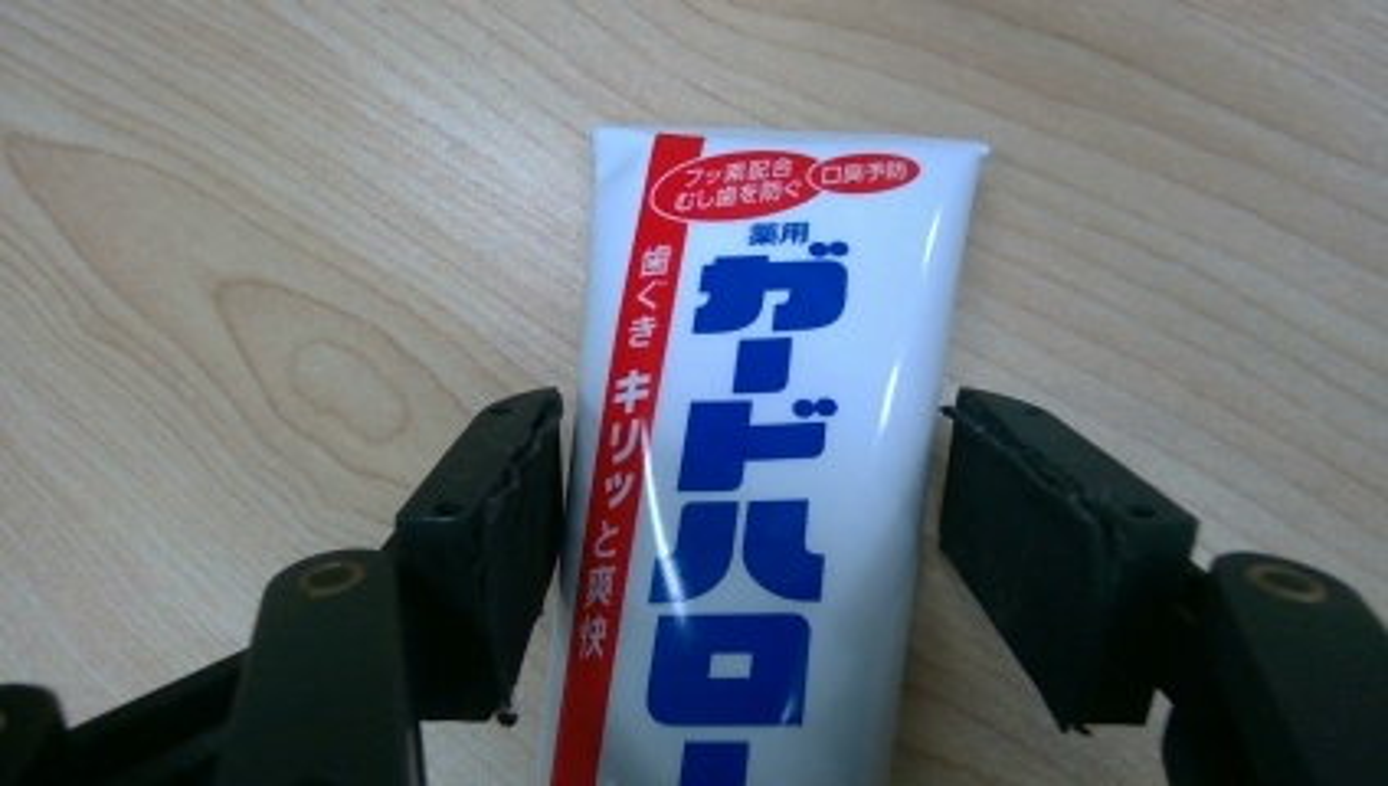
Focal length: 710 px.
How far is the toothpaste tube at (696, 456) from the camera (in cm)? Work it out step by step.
Real span ≈ 4.5 cm
Endpoints: (572, 446), (925, 477)
Apparent span = √((925 - 572)² + (477 - 446)²) = 354 px
Depth = focal length × real span / apparent span = 710 × 4.5 / 354 = 9.0 cm
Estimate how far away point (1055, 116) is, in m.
0.117
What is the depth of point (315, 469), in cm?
11.9
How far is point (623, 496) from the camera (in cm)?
8.7
